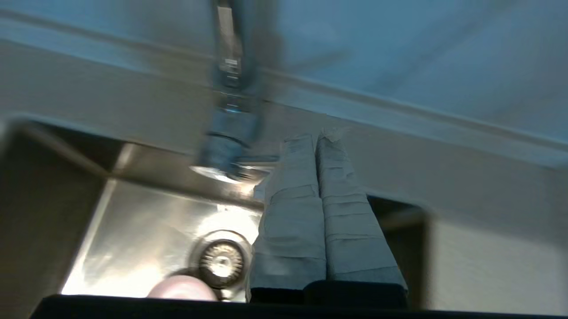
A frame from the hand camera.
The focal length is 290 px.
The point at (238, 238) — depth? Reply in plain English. The point at (238, 238) lies at roughly 51.6 cm from the camera.
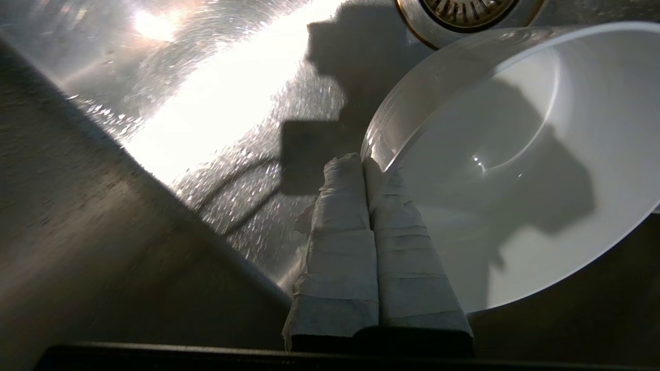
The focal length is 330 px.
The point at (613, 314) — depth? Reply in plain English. The point at (613, 314) lies at roughly 24.2 cm from the camera.
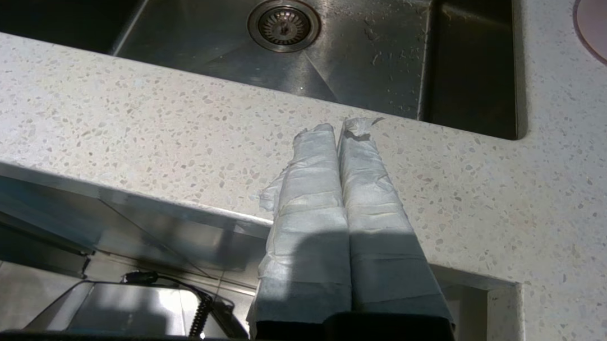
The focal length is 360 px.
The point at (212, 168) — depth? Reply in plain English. The point at (212, 168) lies at roughly 23.0 cm from the camera.
